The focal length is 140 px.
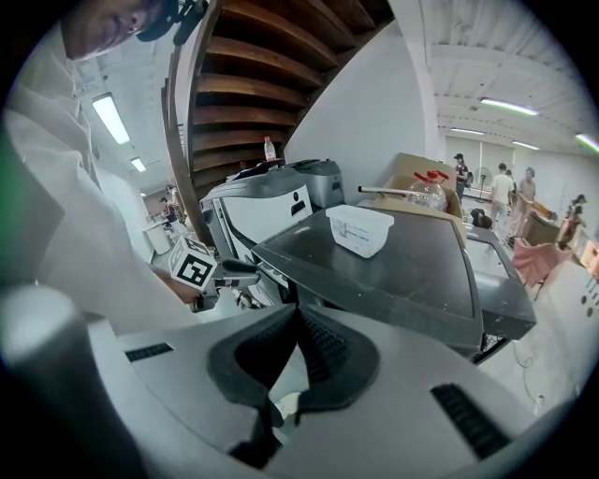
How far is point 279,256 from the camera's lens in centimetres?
39.5

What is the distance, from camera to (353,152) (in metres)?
1.306

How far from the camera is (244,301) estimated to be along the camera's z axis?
3.916ft

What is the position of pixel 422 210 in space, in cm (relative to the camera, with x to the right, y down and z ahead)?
(55.2, -12.6, 51.8)

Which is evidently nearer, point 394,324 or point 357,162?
point 394,324

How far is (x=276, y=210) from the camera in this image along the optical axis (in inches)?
26.77

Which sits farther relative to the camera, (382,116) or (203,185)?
(203,185)

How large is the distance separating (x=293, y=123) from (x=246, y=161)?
741 millimetres

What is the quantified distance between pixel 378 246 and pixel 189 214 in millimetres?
1731

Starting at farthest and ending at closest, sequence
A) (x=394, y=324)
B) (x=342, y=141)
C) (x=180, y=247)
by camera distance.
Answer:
(x=342, y=141)
(x=180, y=247)
(x=394, y=324)

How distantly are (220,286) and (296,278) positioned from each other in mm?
167

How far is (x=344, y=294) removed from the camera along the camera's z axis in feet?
0.810

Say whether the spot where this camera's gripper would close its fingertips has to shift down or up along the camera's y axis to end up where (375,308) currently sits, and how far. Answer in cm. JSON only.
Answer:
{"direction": "down", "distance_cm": 6.6}

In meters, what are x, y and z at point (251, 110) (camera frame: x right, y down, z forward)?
(-0.472, -1.215, 1.040)

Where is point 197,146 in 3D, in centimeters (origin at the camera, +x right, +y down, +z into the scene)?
(-94.3, -83.3, 98.2)

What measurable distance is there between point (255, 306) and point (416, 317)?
1.297m

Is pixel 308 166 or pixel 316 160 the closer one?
pixel 308 166

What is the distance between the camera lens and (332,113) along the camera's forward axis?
1187 millimetres

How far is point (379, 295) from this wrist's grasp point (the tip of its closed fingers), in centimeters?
19.9

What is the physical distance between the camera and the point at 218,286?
26.6 centimetres

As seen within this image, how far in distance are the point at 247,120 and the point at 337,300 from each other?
61.87 inches

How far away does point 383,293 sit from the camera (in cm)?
22.9

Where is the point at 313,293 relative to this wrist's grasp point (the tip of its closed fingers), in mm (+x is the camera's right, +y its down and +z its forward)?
(32, 57, 161)

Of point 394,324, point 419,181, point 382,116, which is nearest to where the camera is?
point 394,324

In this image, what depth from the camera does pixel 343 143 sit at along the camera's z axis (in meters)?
1.313

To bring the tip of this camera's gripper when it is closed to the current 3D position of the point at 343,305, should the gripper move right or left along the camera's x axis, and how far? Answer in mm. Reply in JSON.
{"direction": "right", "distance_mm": 81}

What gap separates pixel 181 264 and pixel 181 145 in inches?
64.38
